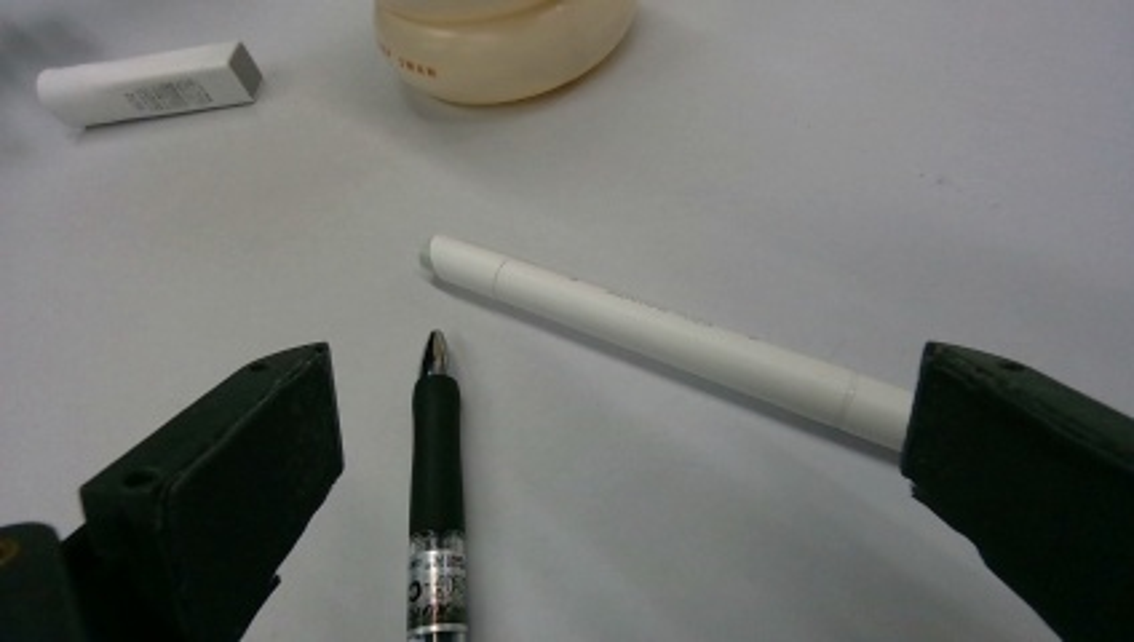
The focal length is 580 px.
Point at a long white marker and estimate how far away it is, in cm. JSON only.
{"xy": [798, 381], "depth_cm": 12.6}
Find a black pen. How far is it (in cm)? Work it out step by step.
Position in the image: (439, 611)
Edges: (413, 486), (461, 486)
Size in the image = 461 − 413 = 48 px
Real size ≈ 1.0 cm
Distance from the camera = focal length × real size ÷ size in the image = 580 × 1.0 ÷ 48 = 12.1 cm
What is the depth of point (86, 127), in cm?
26.4
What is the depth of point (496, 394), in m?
0.15
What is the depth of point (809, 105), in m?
0.19
